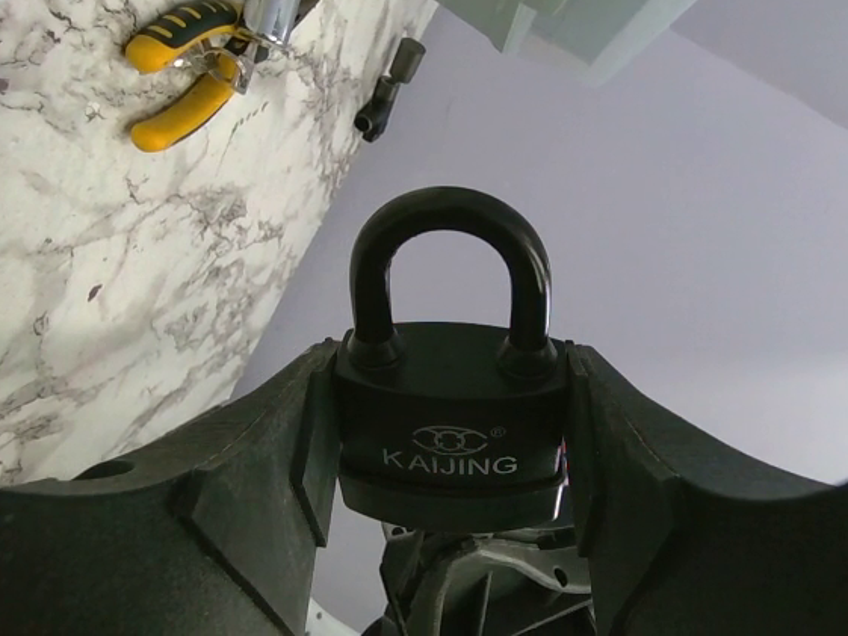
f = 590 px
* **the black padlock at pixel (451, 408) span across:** 51mm
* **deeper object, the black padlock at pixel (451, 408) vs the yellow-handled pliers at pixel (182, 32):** the yellow-handled pliers
